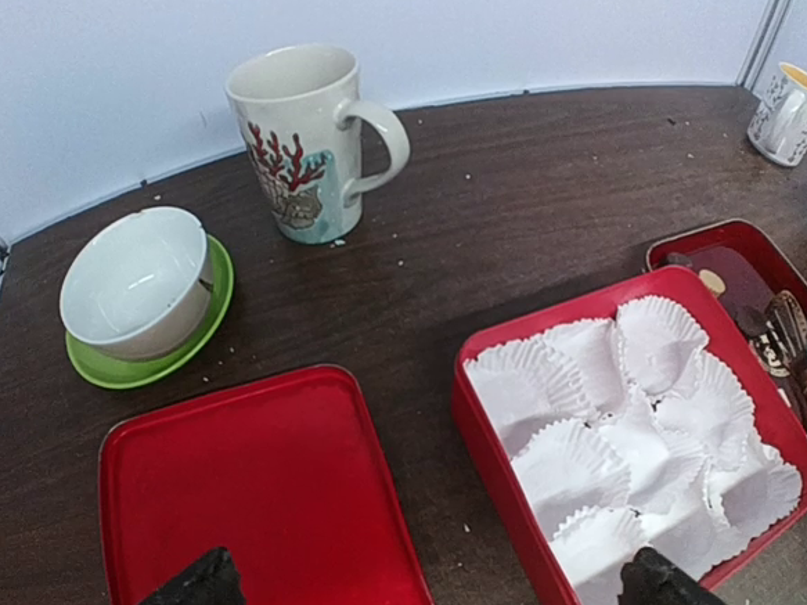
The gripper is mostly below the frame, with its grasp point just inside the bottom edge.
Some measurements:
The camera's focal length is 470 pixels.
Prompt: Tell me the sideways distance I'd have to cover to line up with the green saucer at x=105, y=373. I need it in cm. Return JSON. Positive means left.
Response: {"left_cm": 23}

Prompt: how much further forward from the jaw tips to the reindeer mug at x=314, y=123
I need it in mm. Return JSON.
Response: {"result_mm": 235}

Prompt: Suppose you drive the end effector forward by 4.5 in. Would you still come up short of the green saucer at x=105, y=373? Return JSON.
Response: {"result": true}

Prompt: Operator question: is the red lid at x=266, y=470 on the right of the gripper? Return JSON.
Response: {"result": false}

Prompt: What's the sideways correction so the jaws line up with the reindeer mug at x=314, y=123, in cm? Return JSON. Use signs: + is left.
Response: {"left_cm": 7}

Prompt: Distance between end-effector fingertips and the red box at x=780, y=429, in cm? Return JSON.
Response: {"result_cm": 27}

